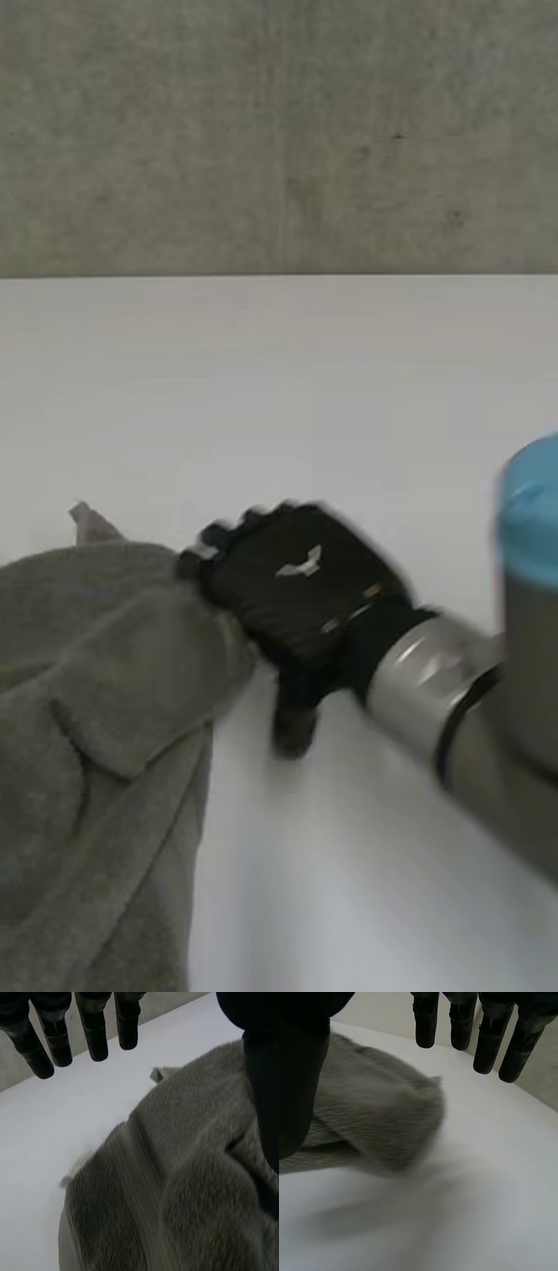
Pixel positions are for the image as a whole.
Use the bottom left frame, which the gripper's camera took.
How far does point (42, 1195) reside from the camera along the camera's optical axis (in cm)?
27.5

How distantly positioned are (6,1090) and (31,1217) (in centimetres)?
55.2

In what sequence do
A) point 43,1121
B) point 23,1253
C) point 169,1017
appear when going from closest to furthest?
point 23,1253 < point 43,1121 < point 169,1017

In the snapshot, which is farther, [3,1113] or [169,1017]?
[169,1017]

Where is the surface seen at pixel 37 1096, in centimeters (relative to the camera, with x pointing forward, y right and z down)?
(53.6, -24.3, -8.2)

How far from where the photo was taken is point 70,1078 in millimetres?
555

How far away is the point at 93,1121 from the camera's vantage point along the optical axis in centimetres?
36.4

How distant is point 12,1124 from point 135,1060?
0.958 ft

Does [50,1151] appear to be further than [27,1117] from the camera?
No

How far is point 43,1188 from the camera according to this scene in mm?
284

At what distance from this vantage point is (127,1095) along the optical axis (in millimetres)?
390

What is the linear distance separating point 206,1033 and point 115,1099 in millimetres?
246

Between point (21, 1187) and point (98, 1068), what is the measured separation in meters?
0.34

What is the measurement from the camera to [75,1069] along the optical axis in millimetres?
600

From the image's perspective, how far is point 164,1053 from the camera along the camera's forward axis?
0.47 metres

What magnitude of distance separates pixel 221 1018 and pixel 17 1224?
55.5cm

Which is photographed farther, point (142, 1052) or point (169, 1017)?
point (169, 1017)

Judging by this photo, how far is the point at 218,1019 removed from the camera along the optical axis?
52.4 cm

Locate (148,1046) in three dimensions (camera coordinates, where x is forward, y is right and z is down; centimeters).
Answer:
(54.0, 2.1, -20.0)

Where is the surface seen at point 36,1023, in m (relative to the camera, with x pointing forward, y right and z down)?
(0.631, -0.290, -0.303)

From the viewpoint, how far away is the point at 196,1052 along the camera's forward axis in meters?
0.42

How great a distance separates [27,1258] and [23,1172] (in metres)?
0.14

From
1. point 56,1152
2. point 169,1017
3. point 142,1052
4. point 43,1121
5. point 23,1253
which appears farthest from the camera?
point 169,1017
